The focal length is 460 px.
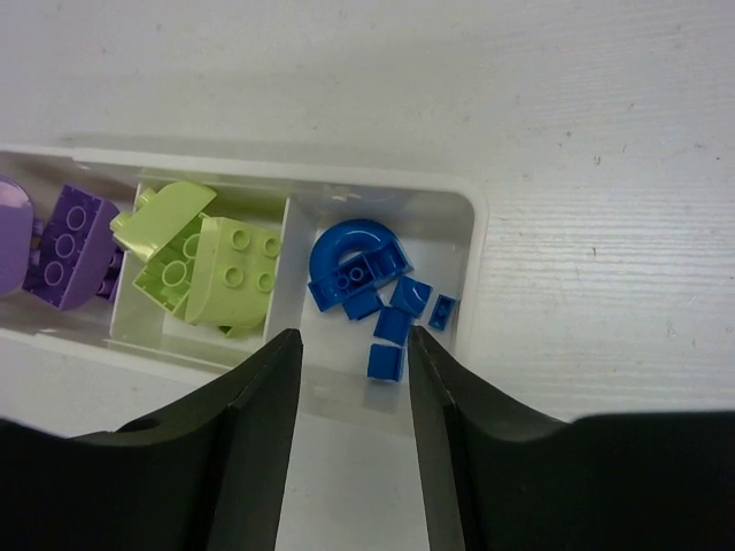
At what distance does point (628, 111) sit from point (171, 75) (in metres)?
0.265

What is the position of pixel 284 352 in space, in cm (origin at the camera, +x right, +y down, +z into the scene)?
(-2.2, 1.9, 11.8)

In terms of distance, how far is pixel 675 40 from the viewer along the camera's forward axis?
0.702 feet

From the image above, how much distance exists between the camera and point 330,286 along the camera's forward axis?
21.9 cm

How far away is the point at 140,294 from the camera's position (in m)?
0.241

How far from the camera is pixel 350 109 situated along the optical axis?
25.3cm

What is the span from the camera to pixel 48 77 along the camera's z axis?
1.031 feet

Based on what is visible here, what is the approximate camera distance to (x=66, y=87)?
0.309 metres

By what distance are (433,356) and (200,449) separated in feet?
0.212

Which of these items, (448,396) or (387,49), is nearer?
(448,396)

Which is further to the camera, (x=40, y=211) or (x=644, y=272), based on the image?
(x=40, y=211)

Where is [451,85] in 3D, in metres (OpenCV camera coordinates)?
(0.044, -0.102, 0.239)

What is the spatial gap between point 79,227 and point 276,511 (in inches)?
7.99

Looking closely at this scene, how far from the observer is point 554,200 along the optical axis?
22.0 cm

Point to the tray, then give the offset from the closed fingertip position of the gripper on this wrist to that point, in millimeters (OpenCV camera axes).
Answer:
(465, 212), offset (43, -45, 32)

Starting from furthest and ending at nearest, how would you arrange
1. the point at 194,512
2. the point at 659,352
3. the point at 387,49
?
the point at 387,49 > the point at 659,352 > the point at 194,512

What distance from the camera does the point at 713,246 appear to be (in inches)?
7.92

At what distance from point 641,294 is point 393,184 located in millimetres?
127
